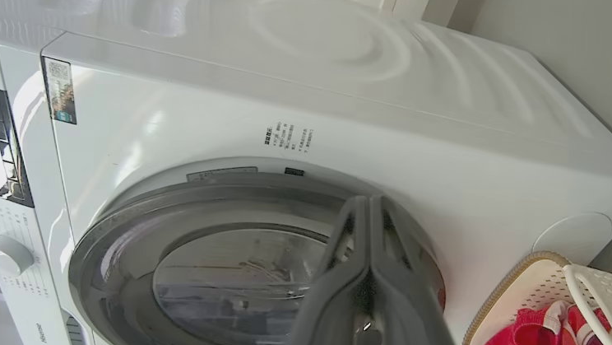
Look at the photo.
distance from camera to the point at 321,137 (centimetres) = 44
depth gap the dial at 6,255 vs the point at 279,151 (centimetres) = 10
distance between the dial at 6,255 and the point at 2,7 (centimetres) = 31
range to the point at 138,209 (centimetres) = 45
